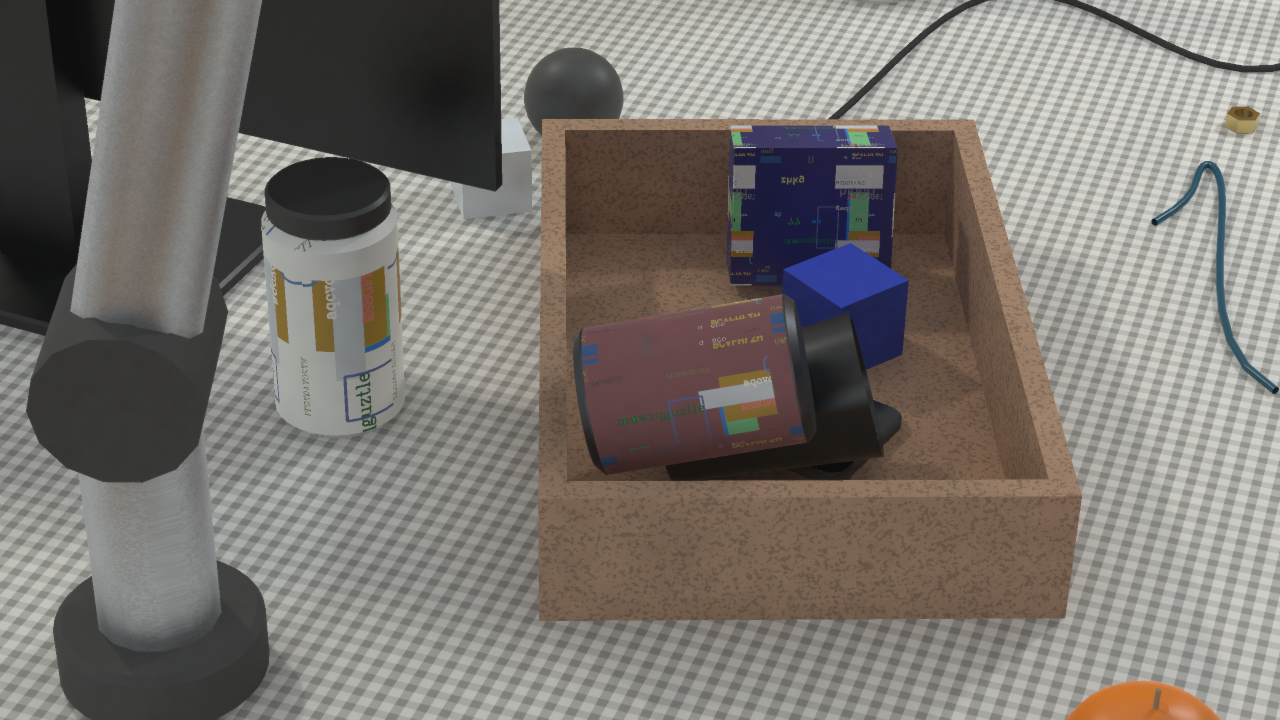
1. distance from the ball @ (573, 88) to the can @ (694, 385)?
0.43 m
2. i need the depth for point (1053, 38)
1.80 m
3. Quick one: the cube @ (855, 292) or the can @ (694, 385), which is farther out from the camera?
the cube
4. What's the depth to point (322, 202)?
1.31 m
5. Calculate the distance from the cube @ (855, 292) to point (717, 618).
0.24 m
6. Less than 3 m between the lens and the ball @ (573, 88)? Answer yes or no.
yes
